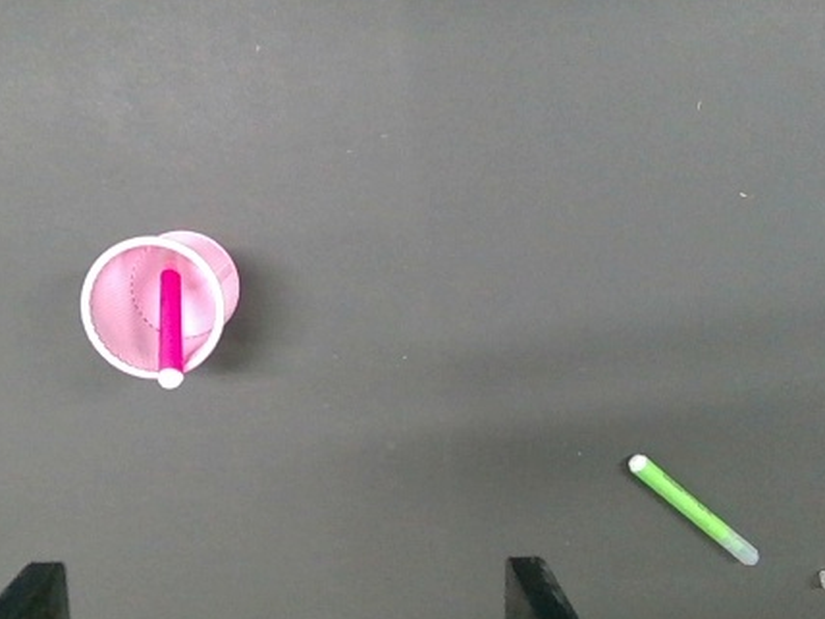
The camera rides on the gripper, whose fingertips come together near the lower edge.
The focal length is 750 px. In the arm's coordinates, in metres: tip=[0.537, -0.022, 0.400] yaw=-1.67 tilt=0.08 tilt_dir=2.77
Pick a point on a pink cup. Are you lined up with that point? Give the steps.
Pink cup: pixel (120, 303)
Spot straight below the gripper: (335, 319)
Error right in the image ≈ -0.149 m
Error up in the image ≈ 0.021 m
Image right, in the arm's axes = (cos(yaw), sin(yaw)) = (cos(-1.67), sin(-1.67)) = (-0.099, -0.995)
Image up, in the arm's axes = (-sin(yaw), cos(yaw)) = (0.995, -0.099)
Move = error right · image right + error up · image up = -0.149 · (-0.099, -0.995) + 0.021 · (0.995, -0.099) = (0.036, 0.146) m
Target = tip + move = (0.537, -0.022) + (0.036, 0.146) = (0.573, 0.124) m
Distance to move = √(0.036² + 0.146²) = 0.150 m
Lined up (within 0.02 m)? 0.150 ≥ 0.02, so no
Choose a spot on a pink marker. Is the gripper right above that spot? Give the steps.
Pink marker: pixel (170, 375)
Spot straight below the gripper: (335, 319)
Error right in the image ≈ -0.099 m
Error up in the image ≈ -0.014 m
Image right, in the arm's axes = (cos(yaw), sin(yaw)) = (cos(-1.67), sin(-1.67)) = (-0.099, -0.995)
Image up, in the arm's axes = (-sin(yaw), cos(yaw)) = (0.995, -0.099)
Move = error right · image right + error up · image up = -0.099 · (-0.099, -0.995) + (-0.014) · (0.995, -0.099) = (-0.004, 0.100) m
Target = tip + move = (0.537, -0.022) + (-0.004, 0.100) = (0.533, 0.078) m
Distance to move = √((-0.004)² + 0.100²) = 0.100 m
Lined up (within 0.02 m)? 0.100 ≥ 0.02, so no
